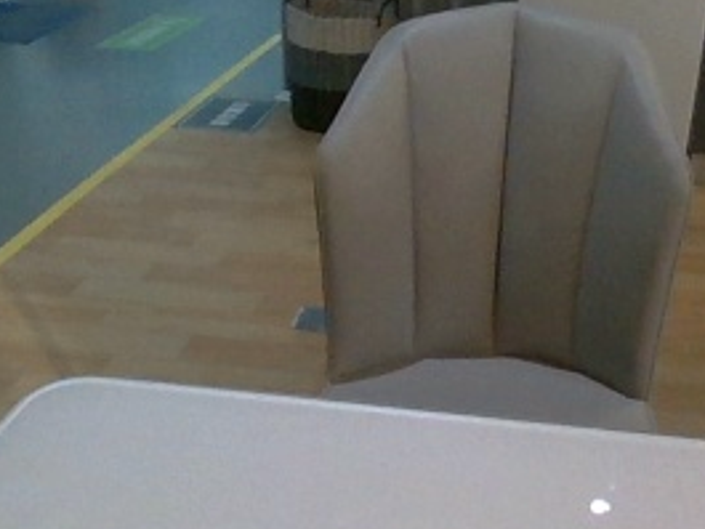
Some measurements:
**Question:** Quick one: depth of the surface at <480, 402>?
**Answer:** 1.4m.

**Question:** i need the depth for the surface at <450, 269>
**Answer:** 1.5m.

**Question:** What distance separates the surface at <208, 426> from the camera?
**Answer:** 0.8m.

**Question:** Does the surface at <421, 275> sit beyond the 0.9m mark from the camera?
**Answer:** Yep.

